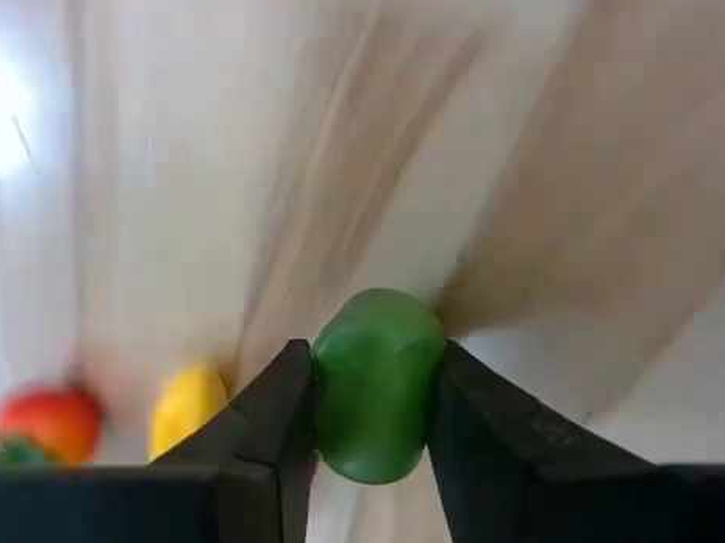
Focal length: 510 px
In the depth comparison of the spot at 707,406 and the spot at 13,280, the closer one is the spot at 707,406.
In this image, the depth of the spot at 683,156 is roughly 8.9 cm.
When the spot at 105,61 and the spot at 685,81 are compared by camera distance, the farther is the spot at 105,61.
